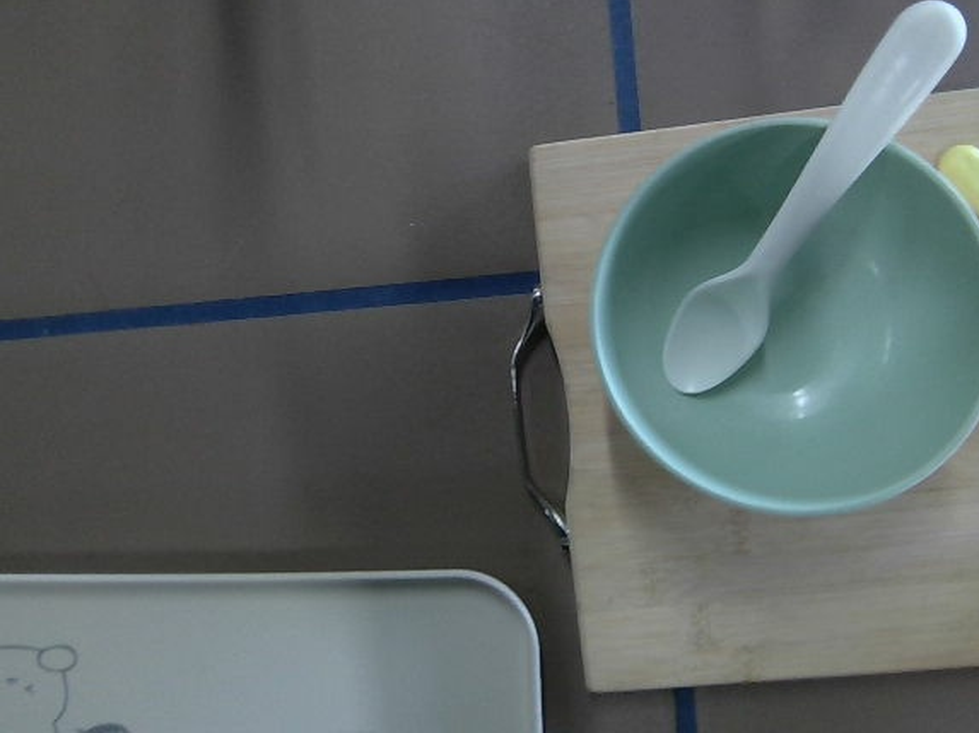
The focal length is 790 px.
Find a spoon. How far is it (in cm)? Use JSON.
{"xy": [720, 323], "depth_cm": 30.4}
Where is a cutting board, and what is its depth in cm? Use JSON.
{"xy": [701, 592], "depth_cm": 33.1}
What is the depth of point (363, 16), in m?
0.38
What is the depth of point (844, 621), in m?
0.33
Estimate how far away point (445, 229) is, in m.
0.37
